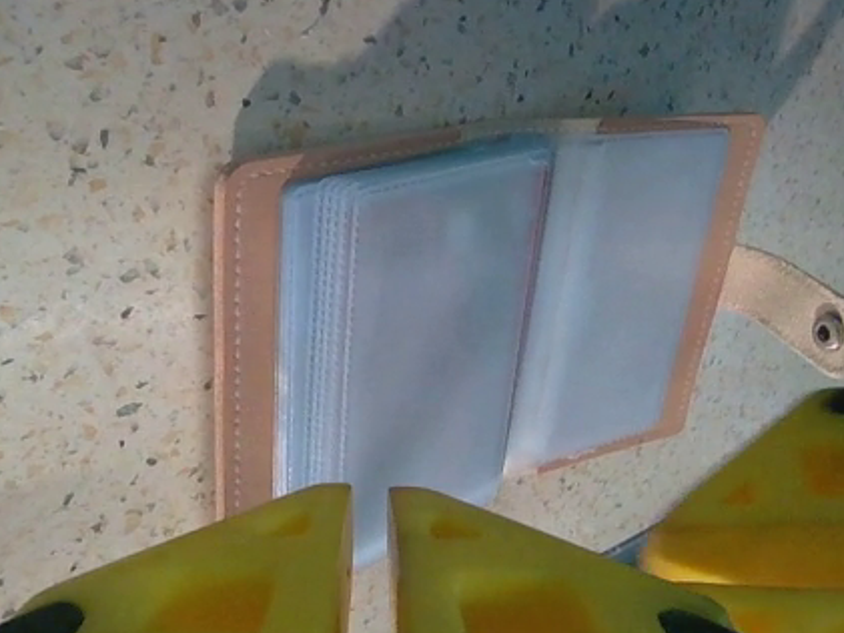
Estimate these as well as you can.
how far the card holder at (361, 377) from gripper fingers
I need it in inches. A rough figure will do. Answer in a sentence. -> The gap is 3 inches.
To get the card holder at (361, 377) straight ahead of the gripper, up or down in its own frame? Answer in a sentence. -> Move the gripper down.
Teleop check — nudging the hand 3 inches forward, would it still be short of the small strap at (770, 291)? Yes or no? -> Yes.
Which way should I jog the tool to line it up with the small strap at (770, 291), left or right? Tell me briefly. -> Right, that's it.
